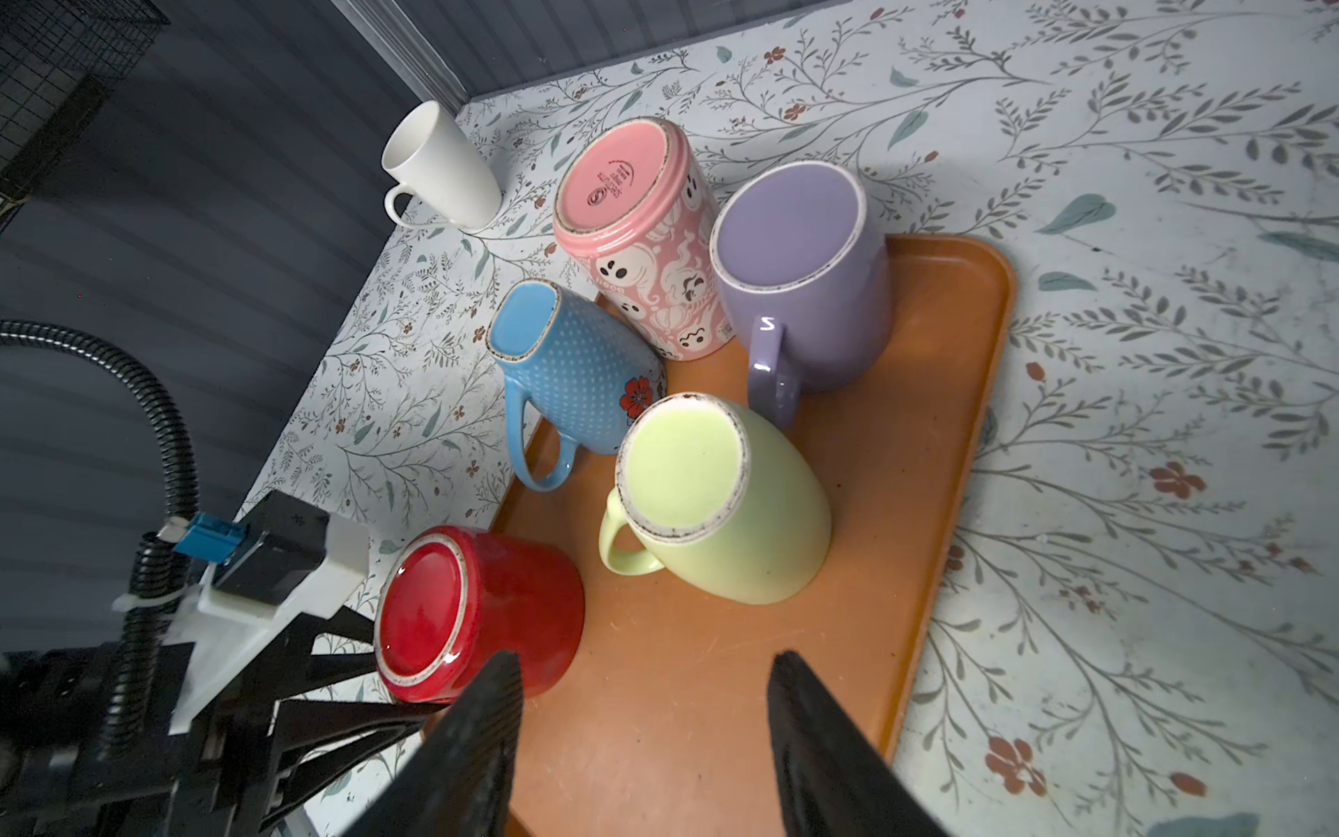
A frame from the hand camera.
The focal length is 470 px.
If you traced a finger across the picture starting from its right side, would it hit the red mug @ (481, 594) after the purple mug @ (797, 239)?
yes
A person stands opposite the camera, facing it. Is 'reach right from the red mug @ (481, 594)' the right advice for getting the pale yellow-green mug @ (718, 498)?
no
